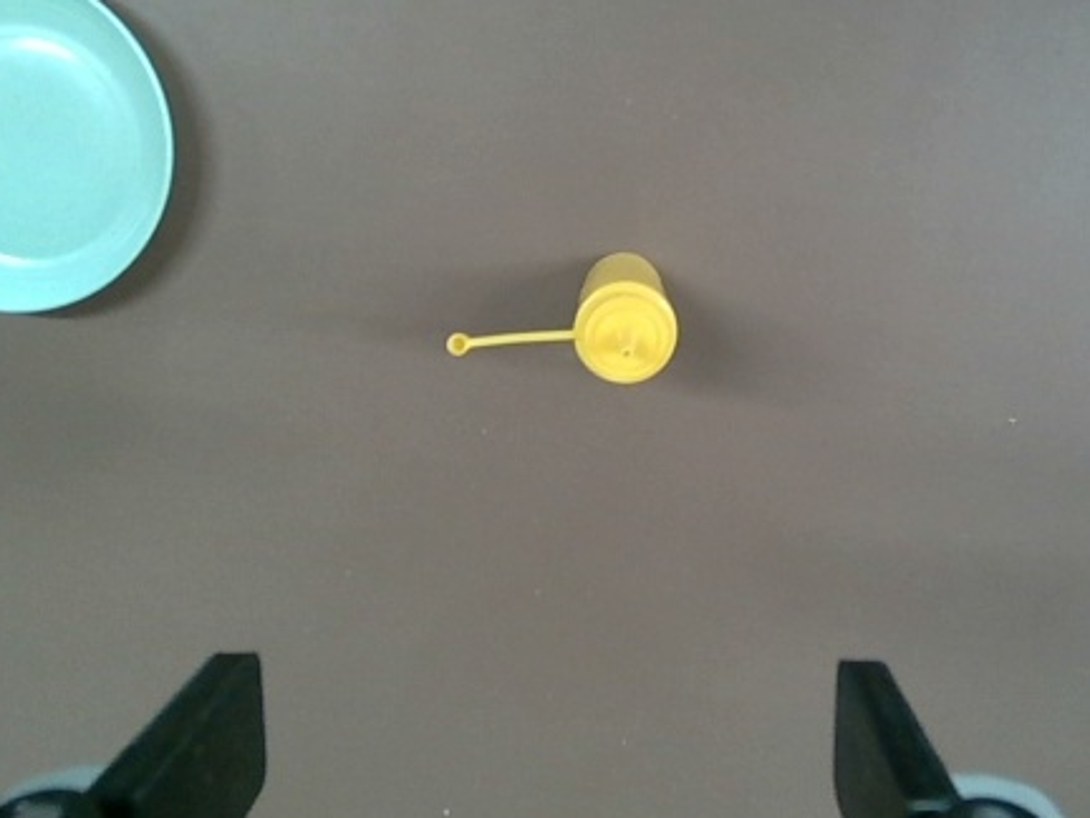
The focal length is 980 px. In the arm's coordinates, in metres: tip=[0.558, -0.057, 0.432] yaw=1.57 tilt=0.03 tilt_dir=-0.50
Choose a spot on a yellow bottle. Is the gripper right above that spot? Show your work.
Yellow bottle: pixel (624, 331)
Where the gripper would land: (602, 366)
Error right in the image ≈ 0.010 m
Error up in the image ≈ 0.016 m
Image right, in the arm's axes = (cos(yaw), sin(yaw)) = (cos(1.57), sin(1.57)) = (0.001, 1.000)
Image up, in the arm's axes = (-sin(yaw), cos(yaw)) = (-1.000, 0.001)
Move = error right × image right + error up × image up = 0.010 × (0.001, 1.000) + 0.016 × (-1.000, 0.001) = (-0.016, 0.010) m
Target = tip + move = (0.558, -0.057) + (-0.016, 0.010) = (0.542, -0.047) m
Length of the move = √((-0.016)² + 0.010²) = 0.019 m
Lined up (within 0.02 m)? 0.019 < 0.02, so yes
